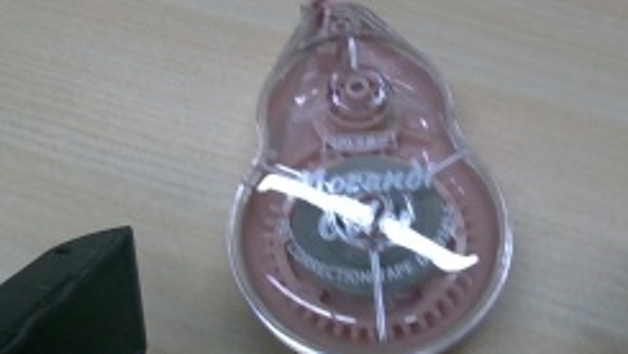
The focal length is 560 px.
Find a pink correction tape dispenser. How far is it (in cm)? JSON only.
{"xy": [370, 237], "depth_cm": 10.4}
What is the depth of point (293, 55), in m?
0.13
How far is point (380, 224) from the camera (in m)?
0.10
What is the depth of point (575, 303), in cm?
10.7
